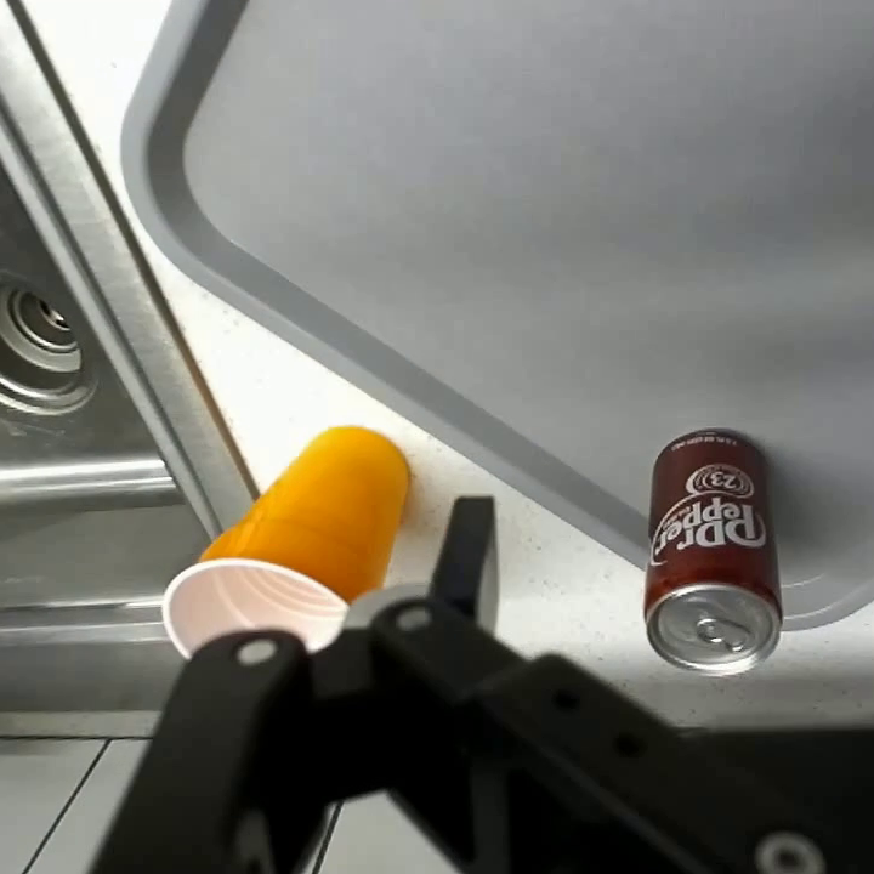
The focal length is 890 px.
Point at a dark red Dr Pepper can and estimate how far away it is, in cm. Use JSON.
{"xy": [713, 516], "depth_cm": 37.4}
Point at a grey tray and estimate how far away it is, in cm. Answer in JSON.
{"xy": [707, 219], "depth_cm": 36.7}
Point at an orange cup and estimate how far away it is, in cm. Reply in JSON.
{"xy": [330, 498], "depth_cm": 40.2}
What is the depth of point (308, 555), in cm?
36.6
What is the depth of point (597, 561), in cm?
49.2
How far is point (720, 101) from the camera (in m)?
0.34
